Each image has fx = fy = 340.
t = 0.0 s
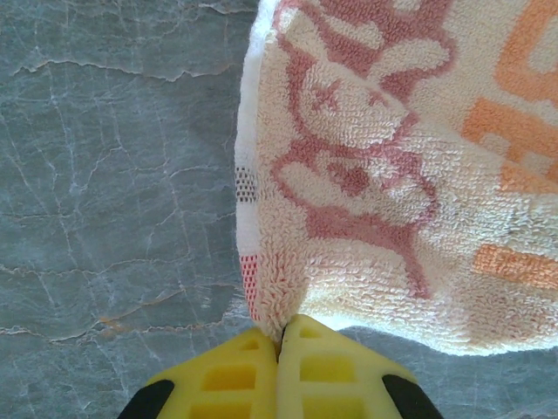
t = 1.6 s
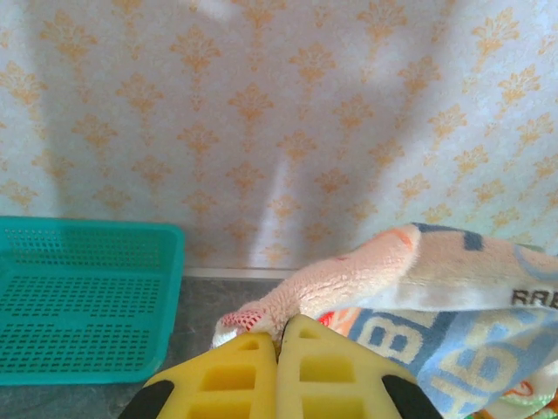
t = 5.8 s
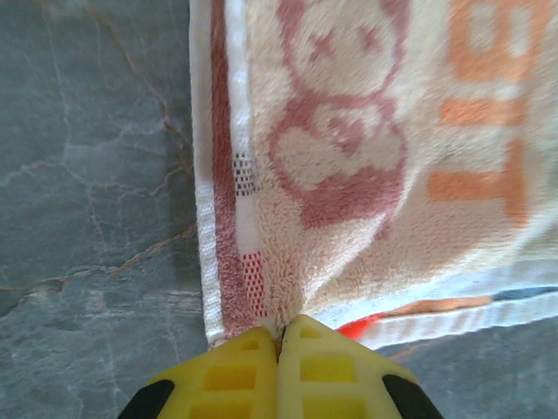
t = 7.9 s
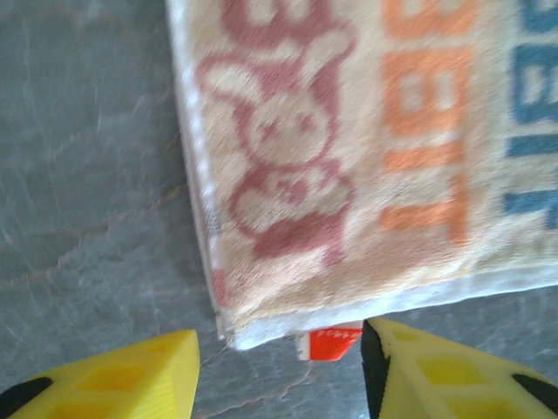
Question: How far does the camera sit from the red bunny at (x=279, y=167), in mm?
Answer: 139 mm

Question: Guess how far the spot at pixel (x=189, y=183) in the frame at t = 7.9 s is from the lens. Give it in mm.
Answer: 141 mm

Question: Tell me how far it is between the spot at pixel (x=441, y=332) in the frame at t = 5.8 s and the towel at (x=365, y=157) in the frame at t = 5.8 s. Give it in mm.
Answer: 92 mm

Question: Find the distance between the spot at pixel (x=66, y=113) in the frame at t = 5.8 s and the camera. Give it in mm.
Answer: 95 mm

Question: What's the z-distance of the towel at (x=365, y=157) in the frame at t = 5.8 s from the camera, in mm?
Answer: 117 mm

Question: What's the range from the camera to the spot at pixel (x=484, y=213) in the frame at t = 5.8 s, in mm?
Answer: 134 mm

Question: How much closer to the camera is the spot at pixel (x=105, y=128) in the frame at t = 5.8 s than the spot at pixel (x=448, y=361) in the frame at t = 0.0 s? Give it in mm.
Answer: 36 mm

